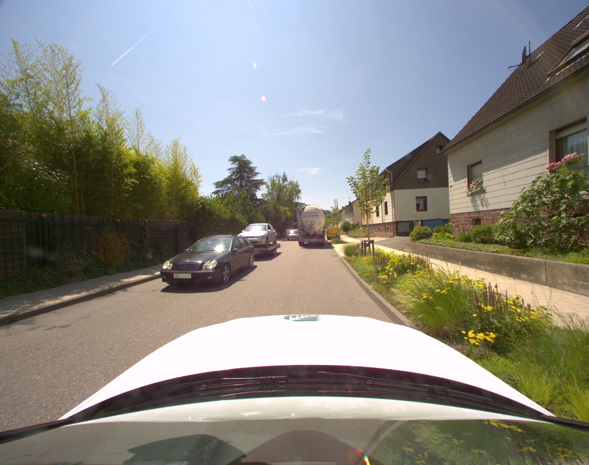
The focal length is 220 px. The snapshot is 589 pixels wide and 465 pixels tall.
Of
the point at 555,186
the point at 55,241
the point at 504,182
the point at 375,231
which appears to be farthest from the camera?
the point at 375,231

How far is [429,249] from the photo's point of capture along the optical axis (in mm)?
9952

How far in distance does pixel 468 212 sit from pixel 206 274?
1273 cm

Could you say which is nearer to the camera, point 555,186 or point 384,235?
point 555,186

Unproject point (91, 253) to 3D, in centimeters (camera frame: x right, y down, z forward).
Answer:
(-651, 67, 722)

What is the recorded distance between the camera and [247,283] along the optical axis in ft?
21.6

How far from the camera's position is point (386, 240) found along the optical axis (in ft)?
68.0

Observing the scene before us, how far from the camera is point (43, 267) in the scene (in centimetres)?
602

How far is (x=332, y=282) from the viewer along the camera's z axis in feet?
21.4

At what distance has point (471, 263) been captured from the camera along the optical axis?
718cm

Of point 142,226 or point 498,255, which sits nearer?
point 498,255

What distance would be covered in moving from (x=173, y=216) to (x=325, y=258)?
27.2ft

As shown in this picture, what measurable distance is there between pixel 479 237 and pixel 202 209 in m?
14.0

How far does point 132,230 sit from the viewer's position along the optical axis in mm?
8910

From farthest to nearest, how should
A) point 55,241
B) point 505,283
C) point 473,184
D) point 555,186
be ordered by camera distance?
point 473,184 > point 55,241 > point 555,186 > point 505,283

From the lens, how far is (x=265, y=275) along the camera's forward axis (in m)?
7.67

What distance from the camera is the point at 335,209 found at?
24831 mm

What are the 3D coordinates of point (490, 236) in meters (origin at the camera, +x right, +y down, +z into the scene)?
(7.59, 0.17, 8.39)

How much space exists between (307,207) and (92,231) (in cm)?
1457

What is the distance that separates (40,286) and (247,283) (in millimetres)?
5184

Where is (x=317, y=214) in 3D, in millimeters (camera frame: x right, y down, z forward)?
(2056, -1548, 19229)

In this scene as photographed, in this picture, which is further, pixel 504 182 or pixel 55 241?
pixel 504 182

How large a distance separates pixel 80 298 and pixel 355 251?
33.7 ft
